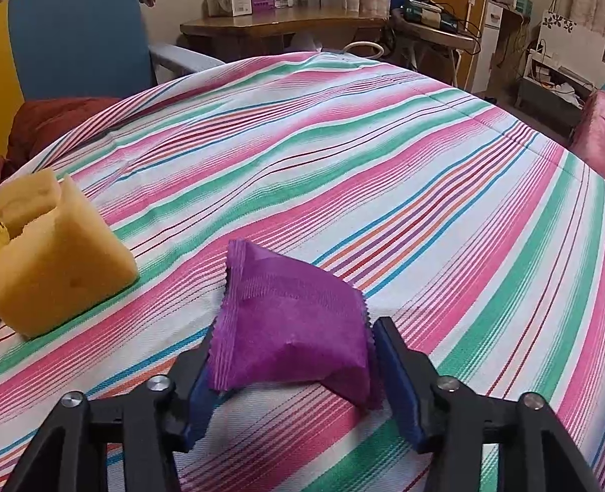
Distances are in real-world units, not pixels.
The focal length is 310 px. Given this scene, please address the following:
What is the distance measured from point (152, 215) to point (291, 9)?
108.0 centimetres

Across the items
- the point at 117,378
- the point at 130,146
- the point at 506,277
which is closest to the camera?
the point at 117,378

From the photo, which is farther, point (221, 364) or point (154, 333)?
point (154, 333)

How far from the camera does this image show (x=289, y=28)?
0.630 metres

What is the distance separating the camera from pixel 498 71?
5.068 ft

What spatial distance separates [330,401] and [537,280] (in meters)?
0.133

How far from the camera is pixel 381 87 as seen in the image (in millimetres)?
326

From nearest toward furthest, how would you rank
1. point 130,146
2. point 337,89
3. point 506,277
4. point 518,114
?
point 506,277 → point 130,146 → point 337,89 → point 518,114

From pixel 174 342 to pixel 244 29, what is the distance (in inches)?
28.79

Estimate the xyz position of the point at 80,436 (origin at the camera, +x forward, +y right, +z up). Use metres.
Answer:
(0.048, -0.053, -0.046)

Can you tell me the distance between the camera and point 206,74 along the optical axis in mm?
313

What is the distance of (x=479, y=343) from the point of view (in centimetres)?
11.6

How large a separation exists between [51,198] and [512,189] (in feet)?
1.126

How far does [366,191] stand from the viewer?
0.189 meters

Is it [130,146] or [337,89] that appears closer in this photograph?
[130,146]

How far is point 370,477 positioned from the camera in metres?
0.083

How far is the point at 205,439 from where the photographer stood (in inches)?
3.66

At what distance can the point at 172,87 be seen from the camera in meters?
0.292

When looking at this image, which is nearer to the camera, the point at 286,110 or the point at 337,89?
the point at 286,110

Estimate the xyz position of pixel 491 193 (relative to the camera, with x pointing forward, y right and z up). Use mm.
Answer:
(191, 136, 37)

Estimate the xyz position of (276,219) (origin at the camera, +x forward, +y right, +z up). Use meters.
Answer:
(0.171, -0.015, 0.014)

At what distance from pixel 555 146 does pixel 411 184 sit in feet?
0.795

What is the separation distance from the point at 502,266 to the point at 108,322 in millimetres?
208
